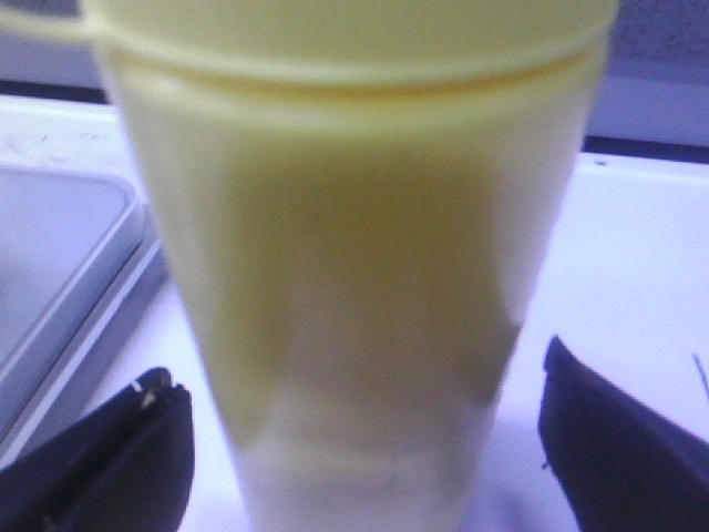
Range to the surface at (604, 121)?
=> 0.313 metres from the camera.
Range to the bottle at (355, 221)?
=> 0.100 metres from the camera.
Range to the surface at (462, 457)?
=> 0.145 metres from the camera.
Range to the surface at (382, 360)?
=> 0.113 metres from the camera.
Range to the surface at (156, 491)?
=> 0.101 metres from the camera.
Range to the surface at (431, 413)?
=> 0.127 metres from the camera.
